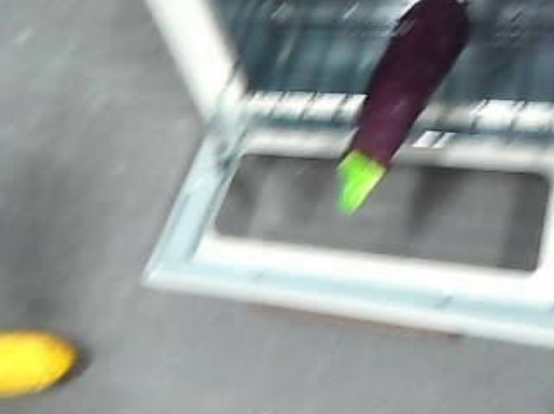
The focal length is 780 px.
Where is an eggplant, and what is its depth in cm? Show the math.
Pixel: (427, 43)
Edge pixels: (367, 87), (416, 116)
Size in pixels = √((416 - 367)² + (116 - 87)²) = 57 px
Actual size ≈ 3.6 cm
Depth = focal length × actual size / size in pixels = 780 × 3.6 / 57 = 49.3 cm
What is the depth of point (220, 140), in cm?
58.9
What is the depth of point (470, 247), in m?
0.536
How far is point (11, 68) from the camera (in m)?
0.751
